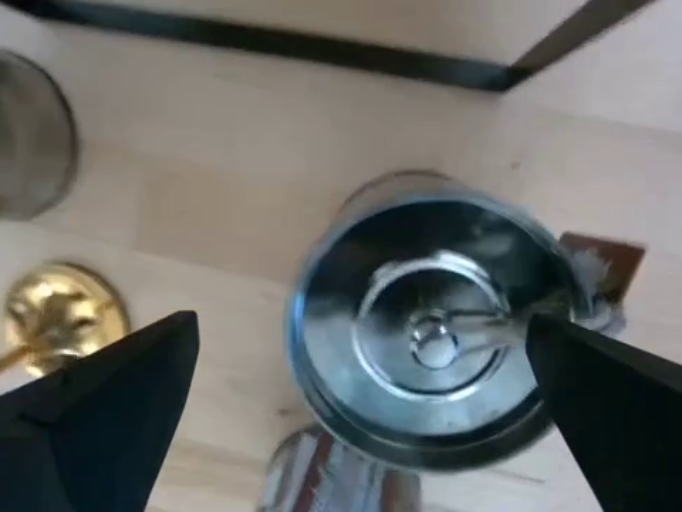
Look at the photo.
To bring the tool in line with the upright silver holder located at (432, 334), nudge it right.
